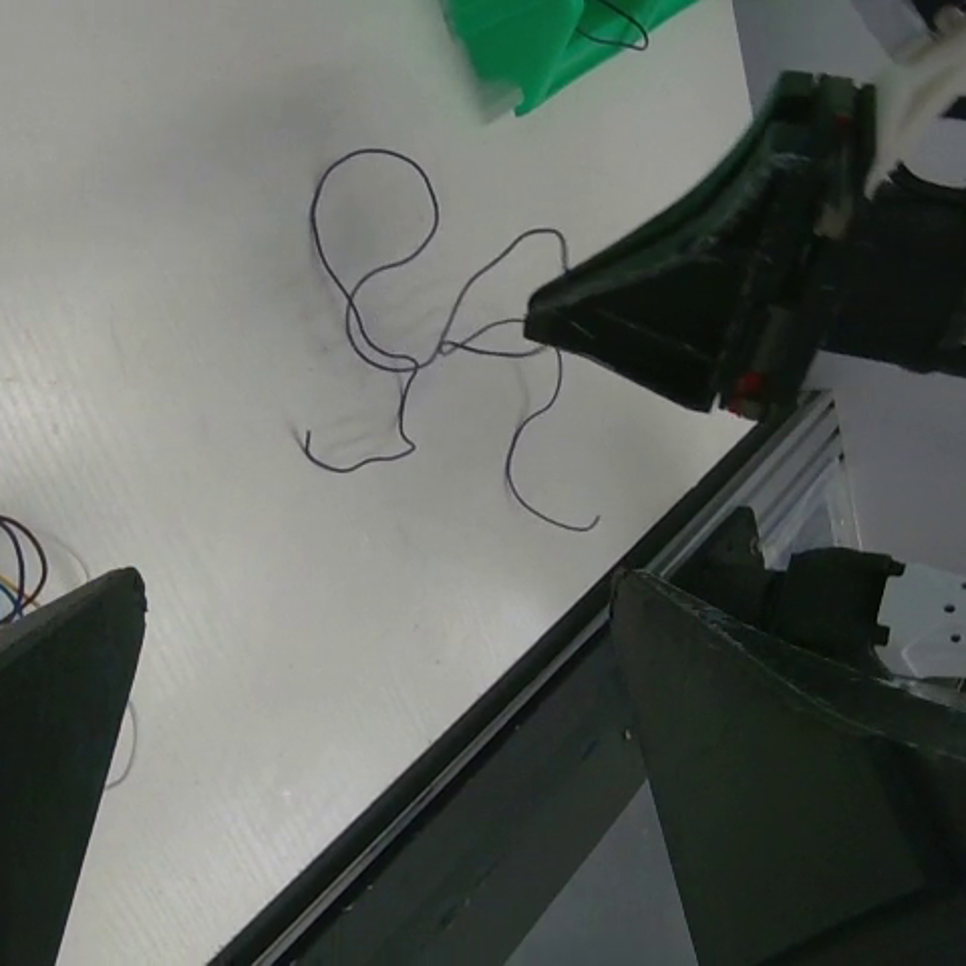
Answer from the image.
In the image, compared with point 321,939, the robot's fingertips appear higher.
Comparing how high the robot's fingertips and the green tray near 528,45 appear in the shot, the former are lower.
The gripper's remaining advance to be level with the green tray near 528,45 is 36.8 cm.
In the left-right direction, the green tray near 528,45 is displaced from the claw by 7.8 cm right.
